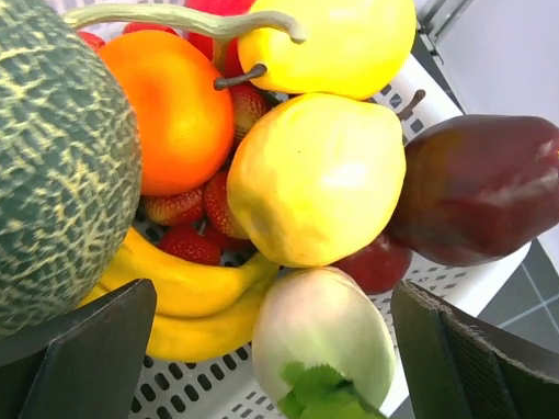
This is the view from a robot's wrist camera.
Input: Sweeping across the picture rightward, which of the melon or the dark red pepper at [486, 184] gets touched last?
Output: the dark red pepper
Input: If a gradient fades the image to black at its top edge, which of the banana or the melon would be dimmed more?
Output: the melon
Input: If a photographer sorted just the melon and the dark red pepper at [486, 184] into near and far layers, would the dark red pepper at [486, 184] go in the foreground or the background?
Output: the background
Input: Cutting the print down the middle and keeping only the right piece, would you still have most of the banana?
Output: no
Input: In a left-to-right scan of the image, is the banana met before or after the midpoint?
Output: before
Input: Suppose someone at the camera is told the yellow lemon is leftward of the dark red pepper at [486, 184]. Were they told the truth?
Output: yes
